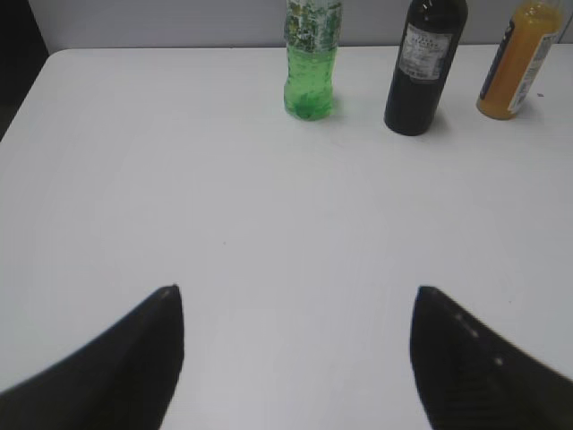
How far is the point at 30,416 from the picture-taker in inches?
2.47

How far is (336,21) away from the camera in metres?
0.46

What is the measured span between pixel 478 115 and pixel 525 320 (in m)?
0.28

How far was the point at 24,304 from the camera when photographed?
341mm

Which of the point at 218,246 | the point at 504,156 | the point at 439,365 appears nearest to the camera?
the point at 439,365

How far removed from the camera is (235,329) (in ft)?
1.09

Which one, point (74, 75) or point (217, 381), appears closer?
point (217, 381)

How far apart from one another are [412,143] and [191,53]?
34.0 cm

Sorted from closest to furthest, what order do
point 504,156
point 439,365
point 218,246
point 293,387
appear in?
point 439,365 < point 293,387 < point 218,246 < point 504,156

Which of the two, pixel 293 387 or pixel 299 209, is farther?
pixel 299 209

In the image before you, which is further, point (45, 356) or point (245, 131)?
point (245, 131)

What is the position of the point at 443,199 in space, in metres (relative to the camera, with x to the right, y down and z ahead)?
(0.153, -0.003, 0.436)

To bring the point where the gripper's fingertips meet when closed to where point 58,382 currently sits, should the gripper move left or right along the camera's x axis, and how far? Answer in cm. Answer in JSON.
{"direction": "left", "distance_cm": 4.0}

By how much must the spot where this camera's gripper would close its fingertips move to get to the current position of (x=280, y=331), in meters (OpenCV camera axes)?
(-0.009, 0.065, 0.212)

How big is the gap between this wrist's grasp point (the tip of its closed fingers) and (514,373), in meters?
0.06

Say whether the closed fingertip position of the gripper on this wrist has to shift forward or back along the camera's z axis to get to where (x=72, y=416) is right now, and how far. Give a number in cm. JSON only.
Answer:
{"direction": "back", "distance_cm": 5.7}

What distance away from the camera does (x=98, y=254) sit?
375 mm

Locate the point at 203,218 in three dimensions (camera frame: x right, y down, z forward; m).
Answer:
(-0.080, 0.015, 0.409)

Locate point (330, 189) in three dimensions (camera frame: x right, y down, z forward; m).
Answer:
(0.042, -0.013, 0.441)

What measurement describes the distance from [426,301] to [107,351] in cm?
7.2

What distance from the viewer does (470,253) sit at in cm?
38.9

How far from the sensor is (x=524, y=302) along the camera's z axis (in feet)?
1.17

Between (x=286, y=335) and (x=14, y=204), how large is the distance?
0.28 metres

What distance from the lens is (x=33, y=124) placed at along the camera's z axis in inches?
19.65

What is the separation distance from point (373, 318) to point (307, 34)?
0.29m

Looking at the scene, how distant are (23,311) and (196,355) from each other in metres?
0.14

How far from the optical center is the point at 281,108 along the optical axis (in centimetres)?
53.8
